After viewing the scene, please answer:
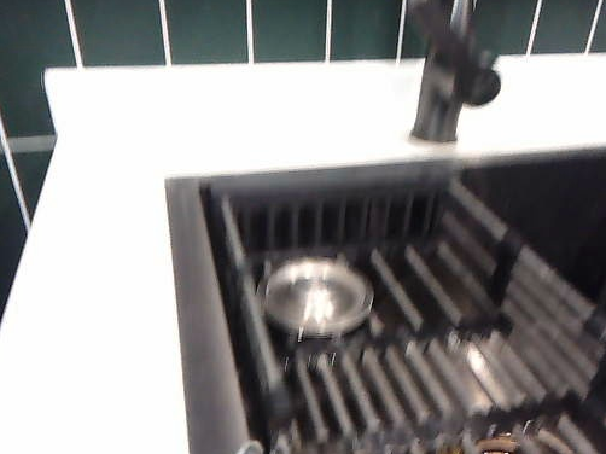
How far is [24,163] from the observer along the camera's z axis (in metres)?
0.53

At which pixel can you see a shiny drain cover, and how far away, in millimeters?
[316,296], 393 millimeters

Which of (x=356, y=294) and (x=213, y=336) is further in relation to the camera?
(x=356, y=294)

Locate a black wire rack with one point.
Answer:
[429, 332]

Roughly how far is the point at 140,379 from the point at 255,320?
0.07 meters

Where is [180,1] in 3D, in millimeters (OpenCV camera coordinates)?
(-109, -200, 502)

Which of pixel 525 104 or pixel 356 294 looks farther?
pixel 525 104

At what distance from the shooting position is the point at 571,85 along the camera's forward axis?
630mm

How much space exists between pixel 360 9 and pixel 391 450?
415 millimetres

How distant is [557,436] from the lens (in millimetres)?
321

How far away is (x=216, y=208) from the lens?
0.42 m

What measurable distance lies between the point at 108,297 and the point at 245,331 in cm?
7.7

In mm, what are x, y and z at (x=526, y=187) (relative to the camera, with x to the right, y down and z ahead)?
(209, -37, 510)

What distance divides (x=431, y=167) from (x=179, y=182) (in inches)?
8.21

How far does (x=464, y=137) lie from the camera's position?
548 millimetres

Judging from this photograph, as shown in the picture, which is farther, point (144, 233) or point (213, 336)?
point (144, 233)

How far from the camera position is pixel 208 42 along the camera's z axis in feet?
1.72

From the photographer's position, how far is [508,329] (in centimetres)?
38.9

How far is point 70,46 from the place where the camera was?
0.50 meters
